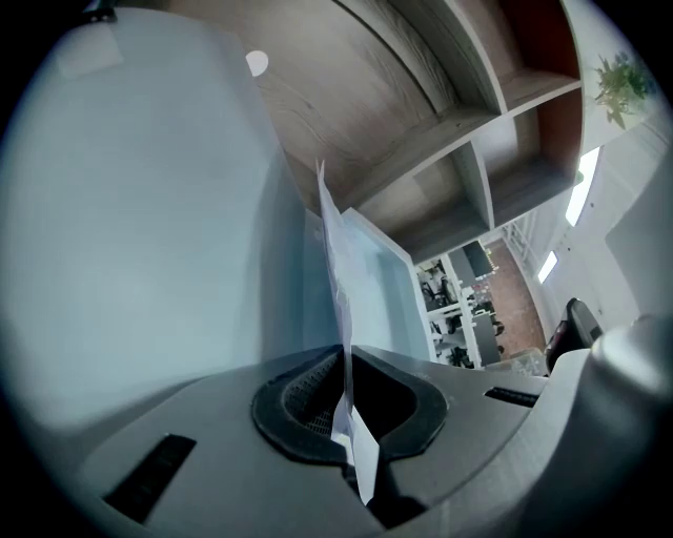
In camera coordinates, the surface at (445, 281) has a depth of 269 centimeters.
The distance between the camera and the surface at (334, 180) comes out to 34 centimeters.
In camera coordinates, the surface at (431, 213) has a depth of 40 centimeters.
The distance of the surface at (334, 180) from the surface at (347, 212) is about 14 centimeters.
